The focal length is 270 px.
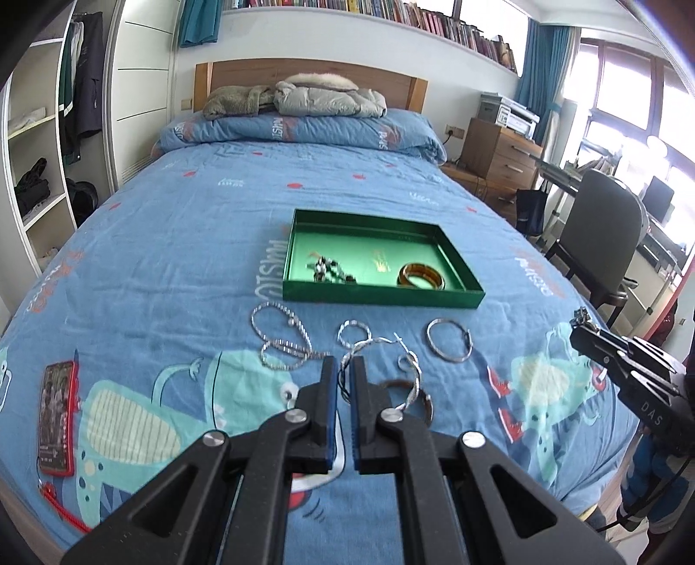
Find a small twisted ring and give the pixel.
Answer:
(353,332)

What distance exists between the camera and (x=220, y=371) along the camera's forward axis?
258 mm

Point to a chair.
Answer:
(608, 243)

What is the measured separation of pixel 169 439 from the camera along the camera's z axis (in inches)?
7.59

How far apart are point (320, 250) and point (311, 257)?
25 millimetres

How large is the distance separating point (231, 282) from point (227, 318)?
6.8cm

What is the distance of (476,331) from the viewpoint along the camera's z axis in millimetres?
353

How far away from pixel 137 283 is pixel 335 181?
59.9 cm

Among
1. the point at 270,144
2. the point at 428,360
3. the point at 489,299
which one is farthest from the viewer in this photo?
the point at 270,144

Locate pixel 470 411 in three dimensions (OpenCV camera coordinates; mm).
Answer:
(145, 136, 261)

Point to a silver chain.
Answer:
[282, 339]

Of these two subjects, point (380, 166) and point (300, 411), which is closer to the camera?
point (300, 411)

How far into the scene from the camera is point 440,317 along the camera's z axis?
0.364 metres

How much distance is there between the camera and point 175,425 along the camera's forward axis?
20.5 centimetres

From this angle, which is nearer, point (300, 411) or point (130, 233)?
point (300, 411)

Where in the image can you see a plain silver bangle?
(450, 345)

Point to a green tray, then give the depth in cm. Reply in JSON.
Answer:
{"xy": [382, 300], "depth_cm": 35.9}

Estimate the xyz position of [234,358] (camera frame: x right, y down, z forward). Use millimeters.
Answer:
(-121, 72, 272)

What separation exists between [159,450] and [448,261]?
53.0 cm

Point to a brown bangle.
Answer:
(428, 407)

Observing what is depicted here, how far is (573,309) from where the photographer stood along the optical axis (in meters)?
0.447

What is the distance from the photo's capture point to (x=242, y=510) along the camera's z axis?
0.038 metres

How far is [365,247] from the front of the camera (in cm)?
47.2
